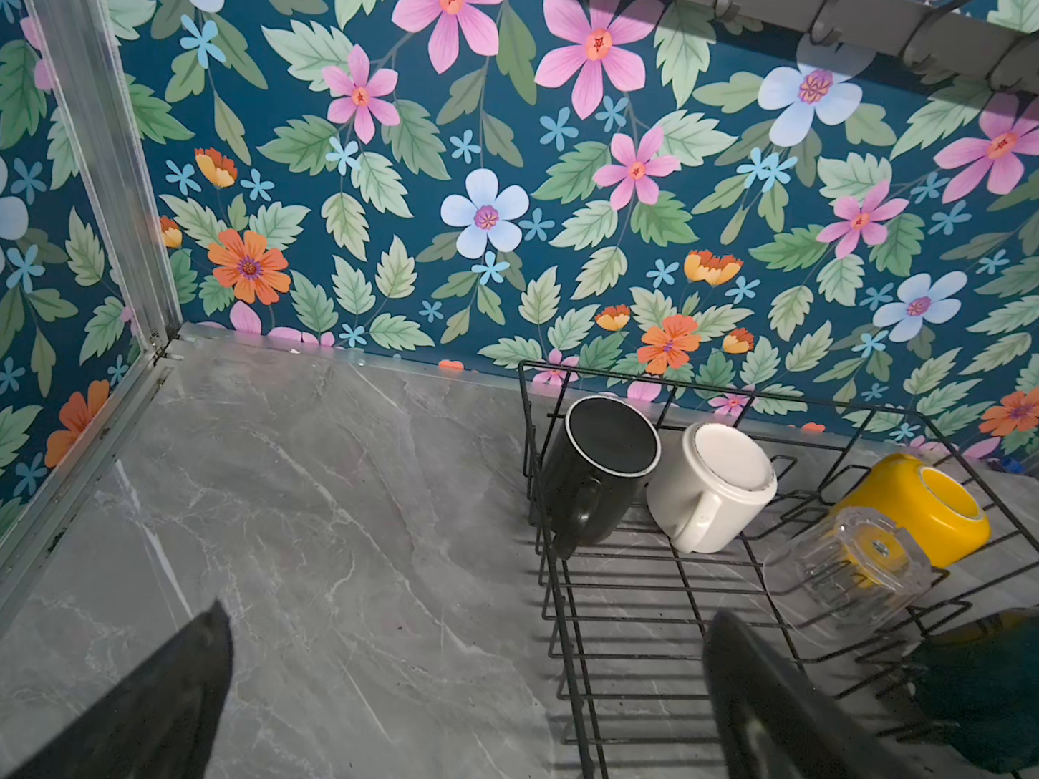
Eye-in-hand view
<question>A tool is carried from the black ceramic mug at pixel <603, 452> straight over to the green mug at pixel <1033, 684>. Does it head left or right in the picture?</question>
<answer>Right.</answer>
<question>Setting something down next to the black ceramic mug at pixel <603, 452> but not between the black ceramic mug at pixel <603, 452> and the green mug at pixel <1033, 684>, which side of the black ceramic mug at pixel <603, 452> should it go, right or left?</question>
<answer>Left.</answer>
